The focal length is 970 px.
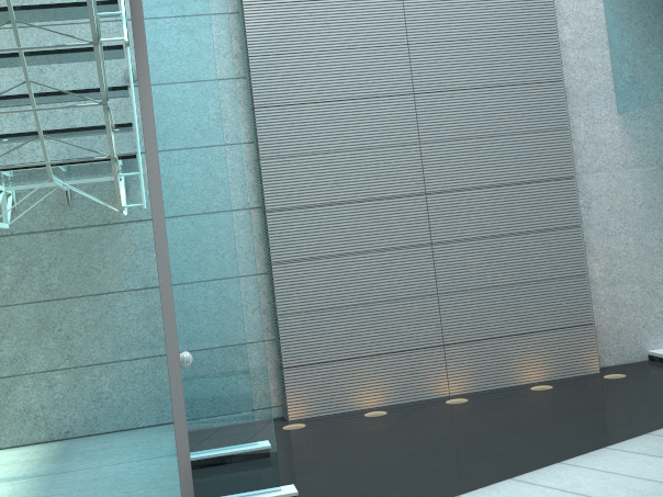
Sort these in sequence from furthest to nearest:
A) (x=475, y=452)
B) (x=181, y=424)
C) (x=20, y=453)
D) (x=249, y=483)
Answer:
(x=20, y=453) > (x=475, y=452) > (x=249, y=483) > (x=181, y=424)

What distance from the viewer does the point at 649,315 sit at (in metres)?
6.42

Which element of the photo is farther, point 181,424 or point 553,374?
point 553,374

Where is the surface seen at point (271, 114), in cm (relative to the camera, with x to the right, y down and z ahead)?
(-36, -80, 578)

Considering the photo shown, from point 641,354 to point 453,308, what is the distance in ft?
4.57

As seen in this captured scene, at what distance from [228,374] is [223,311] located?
26 centimetres

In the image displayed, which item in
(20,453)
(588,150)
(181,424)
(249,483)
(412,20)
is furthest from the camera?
(588,150)

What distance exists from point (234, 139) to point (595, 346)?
314cm

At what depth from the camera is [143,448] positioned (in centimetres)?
526

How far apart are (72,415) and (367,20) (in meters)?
2.92

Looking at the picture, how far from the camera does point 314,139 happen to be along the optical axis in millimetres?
5833

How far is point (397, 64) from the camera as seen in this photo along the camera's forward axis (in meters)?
5.91

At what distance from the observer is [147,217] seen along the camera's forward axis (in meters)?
5.82

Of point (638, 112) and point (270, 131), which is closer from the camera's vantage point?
point (270, 131)

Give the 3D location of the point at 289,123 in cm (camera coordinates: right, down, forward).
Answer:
(-25, -75, 581)

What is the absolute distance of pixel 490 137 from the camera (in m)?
6.03

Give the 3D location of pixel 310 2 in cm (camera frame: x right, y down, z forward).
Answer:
(-13, -149, 581)

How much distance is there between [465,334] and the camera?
19.7 feet

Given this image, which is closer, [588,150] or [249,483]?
[249,483]

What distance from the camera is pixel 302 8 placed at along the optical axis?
5806 mm

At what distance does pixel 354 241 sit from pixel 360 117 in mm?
756

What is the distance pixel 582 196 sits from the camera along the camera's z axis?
20.8 ft

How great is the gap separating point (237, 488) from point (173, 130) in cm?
149
